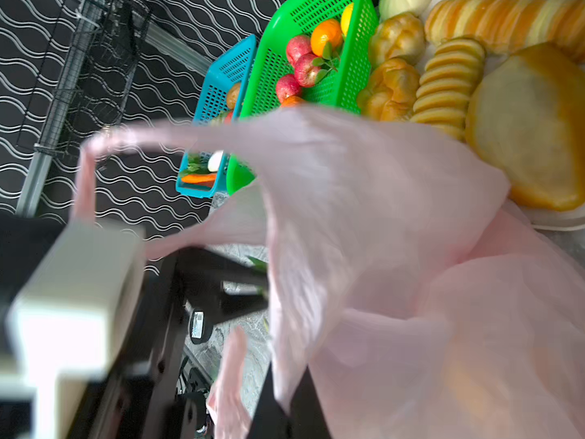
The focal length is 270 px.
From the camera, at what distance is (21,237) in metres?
0.069

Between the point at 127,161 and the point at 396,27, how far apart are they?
0.684m

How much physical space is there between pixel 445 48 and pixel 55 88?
30.23 inches

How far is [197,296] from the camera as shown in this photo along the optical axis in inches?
6.89

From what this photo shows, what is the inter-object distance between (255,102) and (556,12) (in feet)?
1.454

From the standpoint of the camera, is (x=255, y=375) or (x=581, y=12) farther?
(x=255, y=375)

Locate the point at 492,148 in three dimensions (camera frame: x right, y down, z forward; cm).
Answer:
(18.2, -6.1, 24.8)

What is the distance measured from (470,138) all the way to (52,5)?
87.3 centimetres

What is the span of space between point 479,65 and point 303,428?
1.215ft

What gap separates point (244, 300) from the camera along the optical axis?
18.9 cm

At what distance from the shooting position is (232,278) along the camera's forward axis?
16.4cm

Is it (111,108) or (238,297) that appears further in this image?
(111,108)

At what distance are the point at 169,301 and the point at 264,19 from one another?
64.9 centimetres

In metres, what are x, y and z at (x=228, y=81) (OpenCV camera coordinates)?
(-0.186, -0.374, 0.764)

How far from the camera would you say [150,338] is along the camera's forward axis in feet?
0.429

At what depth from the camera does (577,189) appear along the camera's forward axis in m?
0.217

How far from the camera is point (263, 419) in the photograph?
0.214 feet

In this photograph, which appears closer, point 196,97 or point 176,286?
point 176,286

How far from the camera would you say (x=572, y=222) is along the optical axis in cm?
23.4

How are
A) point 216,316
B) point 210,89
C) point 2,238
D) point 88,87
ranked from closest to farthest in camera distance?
point 2,238 → point 216,316 → point 88,87 → point 210,89

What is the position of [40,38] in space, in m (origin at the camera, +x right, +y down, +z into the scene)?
(-0.563, -0.378, 0.578)

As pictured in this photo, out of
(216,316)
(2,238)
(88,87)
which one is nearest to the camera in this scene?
(2,238)

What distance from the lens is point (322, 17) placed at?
19.49 inches
